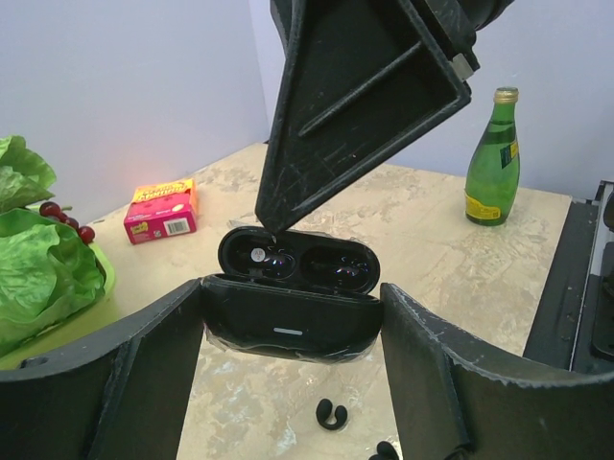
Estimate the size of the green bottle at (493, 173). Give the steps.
Actual size ~ 18.5 cm
Endpoints: (483, 224), (511, 88)
Apparent size = sqrt((511 - 483)**2 + (224 - 88)**2) = 139 px
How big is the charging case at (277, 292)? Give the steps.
Actual size ~ 6.3 cm
Endpoints: (202, 284), (382, 305)
Apparent size = sqrt((382 - 202)**2 + (305 - 284)**2) = 181 px
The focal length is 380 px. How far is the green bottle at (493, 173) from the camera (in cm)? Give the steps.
Distance from the camera = focal length * actual size / apparent size = 380 * 18.5 / 139 = 50.6 cm
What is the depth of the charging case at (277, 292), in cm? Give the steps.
Distance from the camera = focal length * actual size / apparent size = 380 * 6.3 / 181 = 13.2 cm
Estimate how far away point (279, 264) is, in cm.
13.2
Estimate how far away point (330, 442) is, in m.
0.304
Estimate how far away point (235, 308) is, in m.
0.127
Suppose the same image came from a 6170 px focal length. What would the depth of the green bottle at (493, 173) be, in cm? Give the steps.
Distance from the camera = focal length * actual size / apparent size = 6170 * 18.5 / 139 = 821.2 cm
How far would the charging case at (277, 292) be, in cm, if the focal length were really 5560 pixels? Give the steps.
Distance from the camera = focal length * actual size / apparent size = 5560 * 6.3 / 181 = 193.5 cm
